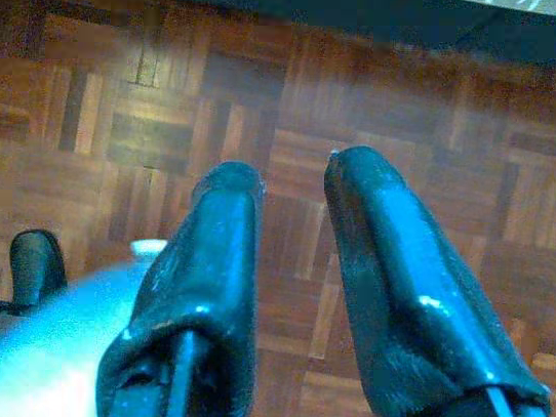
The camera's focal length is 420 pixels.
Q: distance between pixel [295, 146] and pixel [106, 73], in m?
0.327

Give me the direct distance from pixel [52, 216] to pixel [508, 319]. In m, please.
0.804

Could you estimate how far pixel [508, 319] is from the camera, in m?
0.731

